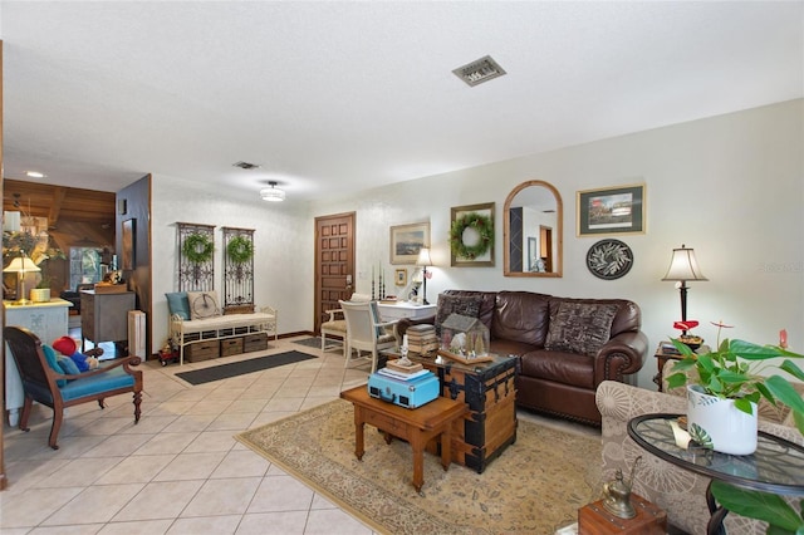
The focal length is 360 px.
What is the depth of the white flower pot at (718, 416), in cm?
111.3
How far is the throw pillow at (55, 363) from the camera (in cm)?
263.7
